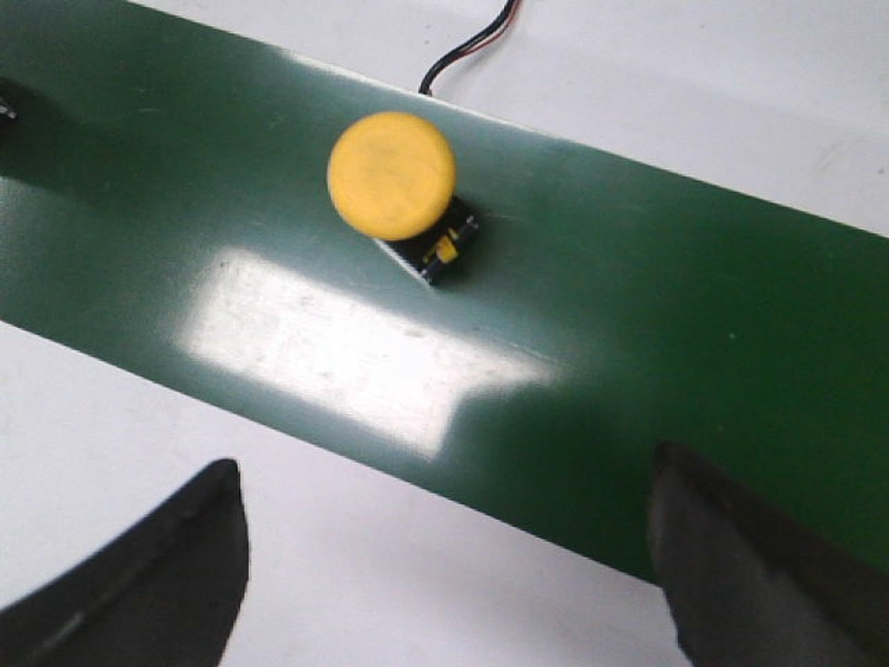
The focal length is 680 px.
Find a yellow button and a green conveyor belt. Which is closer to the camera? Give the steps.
Yellow button: at (393, 166), depth ≈ 19.5 cm
Green conveyor belt: at (631, 306), depth ≈ 26.0 cm
Depths: 19.5 < 26.0
Closer: yellow button
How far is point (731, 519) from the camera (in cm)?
8.7
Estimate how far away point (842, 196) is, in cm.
32.3
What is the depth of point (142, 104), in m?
0.292
